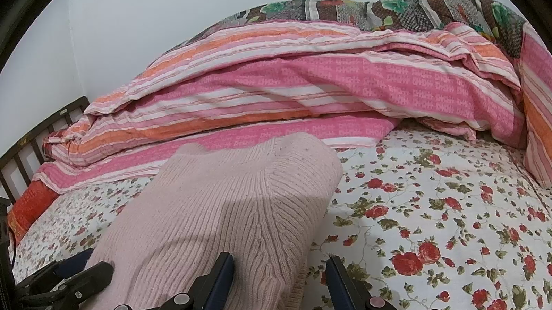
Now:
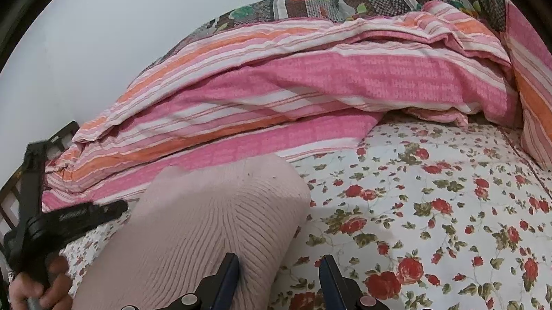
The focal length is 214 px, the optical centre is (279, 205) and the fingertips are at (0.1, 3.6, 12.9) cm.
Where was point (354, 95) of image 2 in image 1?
[377, 98]
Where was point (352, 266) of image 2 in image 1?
[379, 246]
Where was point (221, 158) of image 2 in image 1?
[243, 142]
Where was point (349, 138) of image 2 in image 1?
[369, 138]
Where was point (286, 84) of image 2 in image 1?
[316, 80]
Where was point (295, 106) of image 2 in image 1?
[320, 102]
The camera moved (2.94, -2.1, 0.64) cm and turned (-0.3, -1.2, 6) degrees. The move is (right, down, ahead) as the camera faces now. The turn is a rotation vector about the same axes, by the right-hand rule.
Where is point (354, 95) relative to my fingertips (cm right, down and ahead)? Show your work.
Match in image 1: (377, 98)
Lens distortion: too large to triangulate
Estimated depth ≈ 24.8 cm
Right of the camera ≈ 10.0 cm
Down from the camera ≈ -14.9 cm
From the fingertips = (right, down, depth) - fingertips = (10.0, -14.9, 24.8) - (0.1, 3.6, 12.9) = (9.9, -18.5, 11.9) cm
Would closing now pinch that exact spot? no
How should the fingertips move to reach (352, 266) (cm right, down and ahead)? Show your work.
Match in image 1: (379, 246)
Lens distortion: too large to triangulate
Estimated depth ≈ 13.9 cm
Right of the camera ≈ 5.1 cm
Down from the camera ≈ 4.3 cm
From the fingertips = (right, down, depth) - fingertips = (5.1, 4.3, 13.9) - (0.1, 3.6, 12.9) = (5.0, 0.7, 1.0) cm
Would closing now pinch that exact spot? maybe
